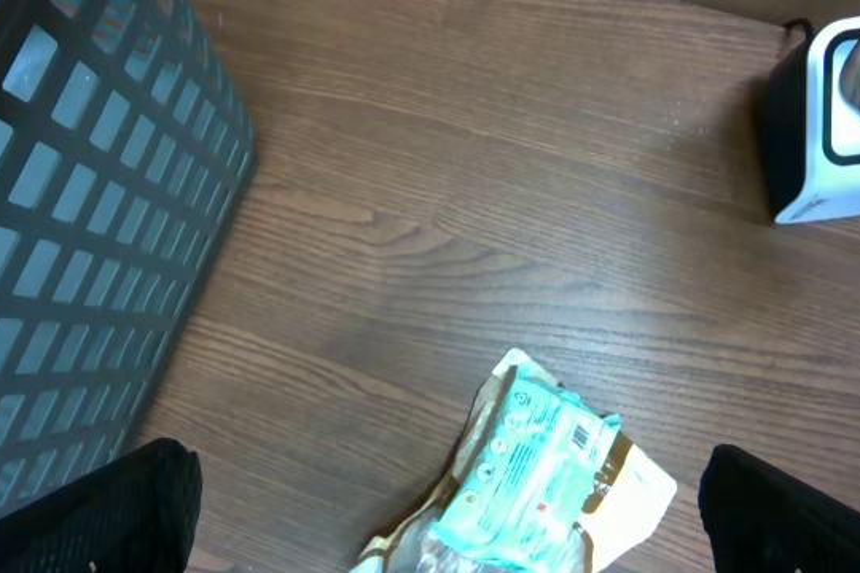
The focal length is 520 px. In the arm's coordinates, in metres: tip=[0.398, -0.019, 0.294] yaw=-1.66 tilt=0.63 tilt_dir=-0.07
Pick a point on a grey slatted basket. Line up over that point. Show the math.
Grey slatted basket: pixel (93, 132)
Going straight down, the gripper lands at: (444, 402)
Error right in the picture ≈ -0.156 m
Error up in the picture ≈ 0.123 m
Picture right, in the arm's axes = (cos(yaw), sin(yaw)) = (cos(-1.66), sin(-1.66)) = (-0.089, -0.996)
Picture up, in the arm's axes = (-sin(yaw), cos(yaw)) = (0.996, -0.089)
Move = error right * picture right + error up * picture up = -0.156 * (-0.089, -0.996) + 0.123 * (0.996, -0.089) = (0.136, 0.144) m
New position = tip + move = (0.398, -0.019) + (0.136, 0.144) = (0.534, 0.125) m
Distance to move = sqrt(0.136^2 + 0.144^2) = 0.198 m
Lined up before moving (within 0.02 m)? 0.198 >= 0.02, so no
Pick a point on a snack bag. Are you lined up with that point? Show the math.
Snack bag: pixel (550, 498)
Going straight down, the gripper lands at: (444, 402)
Error right in the picture ≈ 0.069 m
Error up in the picture ≈ -0.059 m
Picture right, in the arm's axes = (cos(yaw), sin(yaw)) = (cos(-1.66), sin(-1.66)) = (-0.089, -0.996)
Picture up, in the arm's axes = (-sin(yaw), cos(yaw)) = (0.996, -0.089)
Move = error right * picture right + error up * picture up = 0.069 * (-0.089, -0.996) + (-0.059) * (0.996, -0.089) = (-0.065, -0.063) m
New position = tip + move = (0.398, -0.019) + (-0.065, -0.063) = (0.333, -0.082) m
Distance to move = sqrt((-0.065)^2 + (-0.063)^2) = 0.091 m
Lined up (within 0.02 m)? 0.091 >= 0.02, so no
